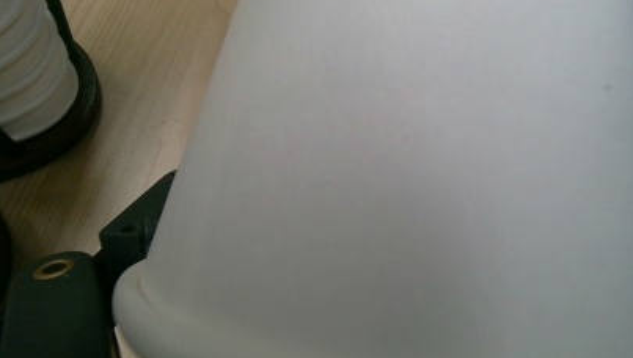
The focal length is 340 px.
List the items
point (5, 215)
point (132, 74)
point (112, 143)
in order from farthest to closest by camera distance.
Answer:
1. point (132, 74)
2. point (112, 143)
3. point (5, 215)

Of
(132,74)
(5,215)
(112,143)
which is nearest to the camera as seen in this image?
(5,215)

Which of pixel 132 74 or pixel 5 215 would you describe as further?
pixel 132 74

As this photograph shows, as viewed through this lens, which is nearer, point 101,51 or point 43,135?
point 43,135

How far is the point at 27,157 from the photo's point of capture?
0.168 metres

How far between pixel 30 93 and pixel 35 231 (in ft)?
0.214

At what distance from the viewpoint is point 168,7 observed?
0.251 meters

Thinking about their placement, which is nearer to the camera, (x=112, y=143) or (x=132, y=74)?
(x=112, y=143)

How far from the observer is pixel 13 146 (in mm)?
162

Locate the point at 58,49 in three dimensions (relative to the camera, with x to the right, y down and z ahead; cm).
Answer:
(-12.7, -6.4, 16.7)

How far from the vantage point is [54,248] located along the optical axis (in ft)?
0.533

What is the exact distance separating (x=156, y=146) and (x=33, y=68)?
6.5 centimetres

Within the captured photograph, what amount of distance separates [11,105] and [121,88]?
0.213 ft

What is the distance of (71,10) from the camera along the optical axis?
22.8cm

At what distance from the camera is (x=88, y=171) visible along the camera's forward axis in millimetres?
183

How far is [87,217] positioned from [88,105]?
2.51 inches

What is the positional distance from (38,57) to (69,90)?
28mm

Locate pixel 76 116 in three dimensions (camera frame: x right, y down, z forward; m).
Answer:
(-0.130, -0.034, 0.184)

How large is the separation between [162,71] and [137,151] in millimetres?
63

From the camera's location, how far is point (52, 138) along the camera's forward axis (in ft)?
0.573

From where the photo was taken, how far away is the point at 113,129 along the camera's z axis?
0.648 feet

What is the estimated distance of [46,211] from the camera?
0.169 metres

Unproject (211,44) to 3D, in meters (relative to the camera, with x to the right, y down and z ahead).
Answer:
(-0.076, -0.097, 0.245)
